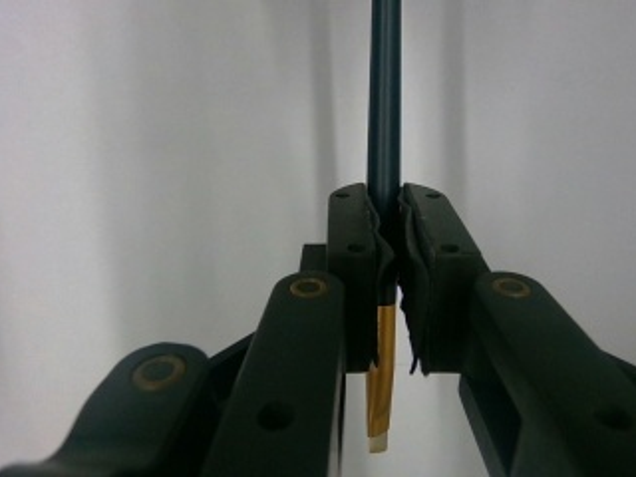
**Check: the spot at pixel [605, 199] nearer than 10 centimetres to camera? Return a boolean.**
false

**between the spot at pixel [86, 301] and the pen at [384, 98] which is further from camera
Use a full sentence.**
Looking at the spot at pixel [86, 301] and the pen at [384, 98], the one further back is the spot at pixel [86, 301].

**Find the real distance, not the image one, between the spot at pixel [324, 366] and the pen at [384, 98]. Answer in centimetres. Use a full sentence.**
The vector from the spot at pixel [324, 366] to the pen at [384, 98] has a length of 5.8 centimetres.

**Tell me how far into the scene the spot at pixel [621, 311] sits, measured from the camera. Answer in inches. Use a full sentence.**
The camera is separated from the spot at pixel [621, 311] by 6.1 inches.

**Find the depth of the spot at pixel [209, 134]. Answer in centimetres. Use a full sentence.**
Along the camera's viewing axis, the spot at pixel [209, 134] is 16.1 centimetres out.

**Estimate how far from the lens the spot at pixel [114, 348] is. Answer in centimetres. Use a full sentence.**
In camera coordinates, the spot at pixel [114, 348] has a depth of 17.5 centimetres.

